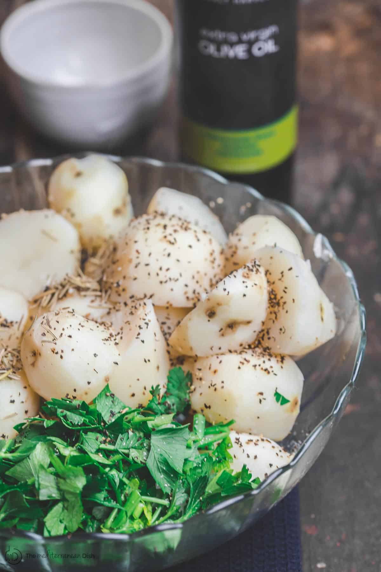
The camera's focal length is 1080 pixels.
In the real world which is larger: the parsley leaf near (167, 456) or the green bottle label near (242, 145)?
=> The bigger one is the green bottle label.
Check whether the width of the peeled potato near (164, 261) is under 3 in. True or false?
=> True.
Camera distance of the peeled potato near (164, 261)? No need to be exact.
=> 19 in, roughly.
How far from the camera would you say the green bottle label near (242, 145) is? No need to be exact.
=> Somewhere near 25 in.
